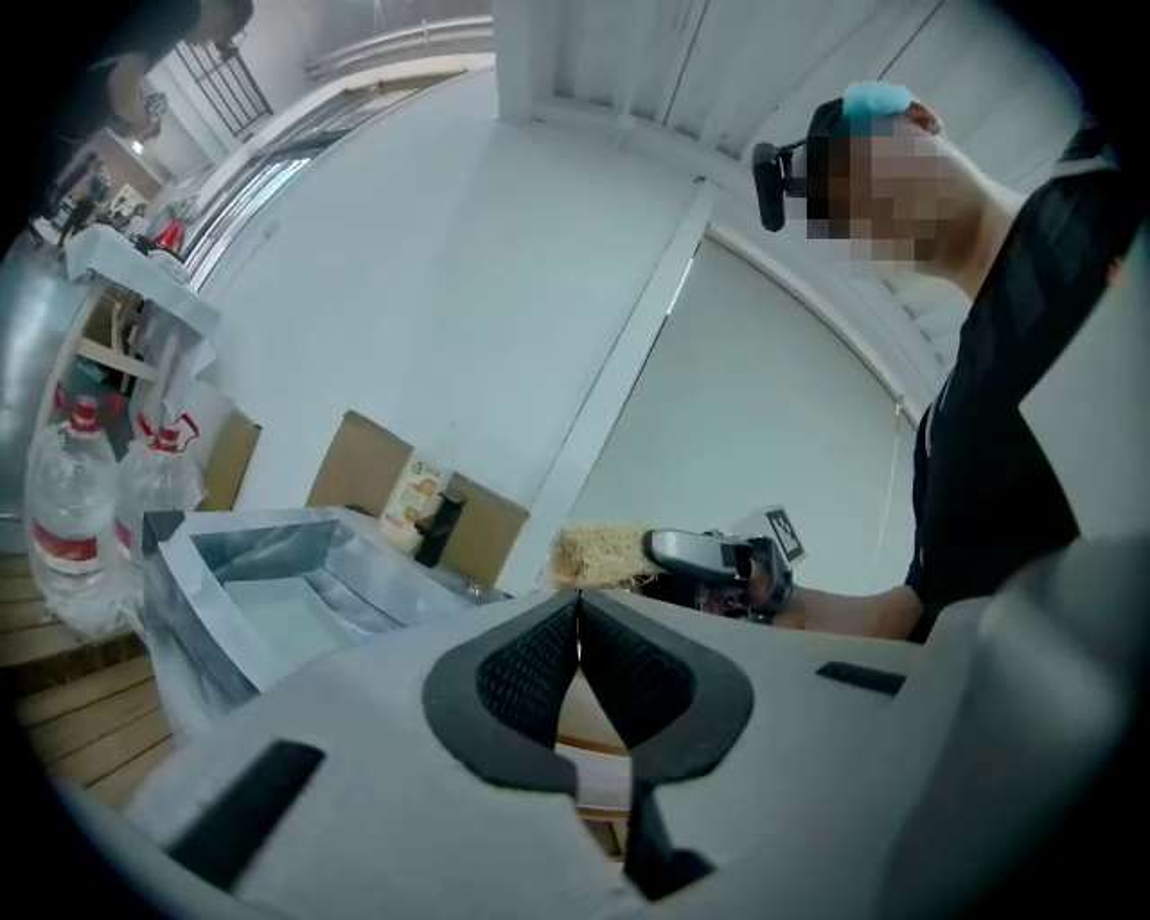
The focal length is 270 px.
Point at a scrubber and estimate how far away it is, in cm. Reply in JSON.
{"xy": [595, 554], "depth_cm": 17.1}
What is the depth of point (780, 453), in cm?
105.0
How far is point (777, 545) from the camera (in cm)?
20.8
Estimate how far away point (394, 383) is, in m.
0.678
